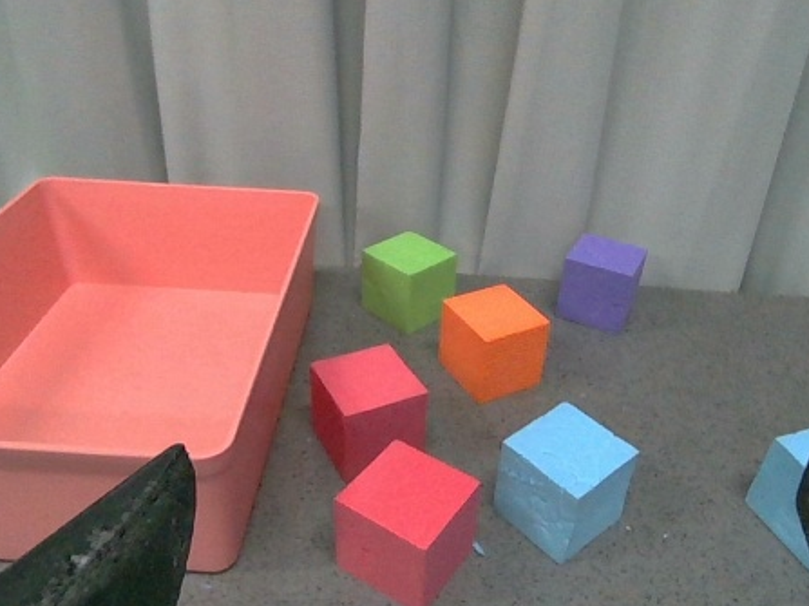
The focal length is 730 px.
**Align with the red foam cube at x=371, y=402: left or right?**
left

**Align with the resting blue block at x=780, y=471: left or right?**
right

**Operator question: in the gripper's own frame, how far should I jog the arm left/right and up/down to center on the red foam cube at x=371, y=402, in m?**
0.043 left, 0.194 down

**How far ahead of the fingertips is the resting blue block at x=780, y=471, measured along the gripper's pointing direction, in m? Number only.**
0.268

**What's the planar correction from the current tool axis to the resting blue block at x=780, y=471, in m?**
0.213 right, 0.227 down

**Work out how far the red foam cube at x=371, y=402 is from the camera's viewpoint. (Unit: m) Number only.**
0.456

